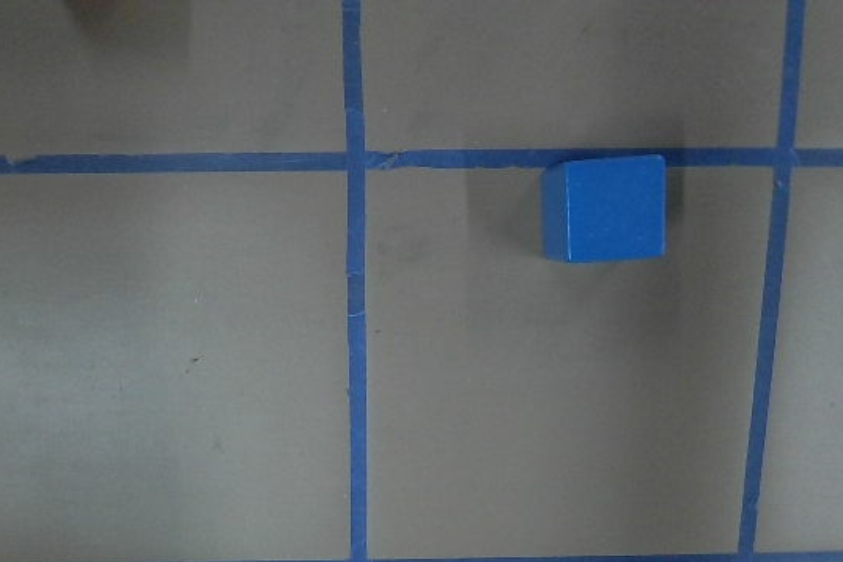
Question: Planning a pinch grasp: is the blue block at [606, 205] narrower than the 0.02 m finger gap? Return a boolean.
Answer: False

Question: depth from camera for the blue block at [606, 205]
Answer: Around 35.9 cm.

